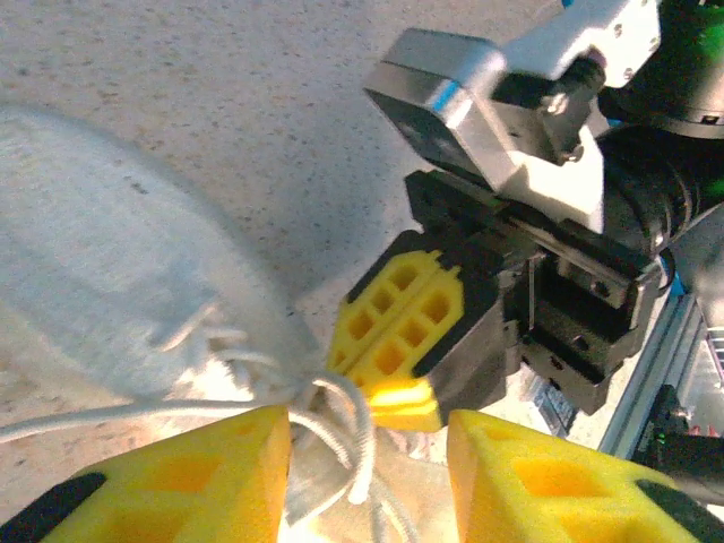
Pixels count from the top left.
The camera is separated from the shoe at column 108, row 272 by 157 mm.
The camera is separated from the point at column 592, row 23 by 102 mm.
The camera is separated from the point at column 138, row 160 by 169 mm.
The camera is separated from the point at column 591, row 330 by 142 mm.
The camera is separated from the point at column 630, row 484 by 62 mm.
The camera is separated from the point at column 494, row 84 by 108 mm.
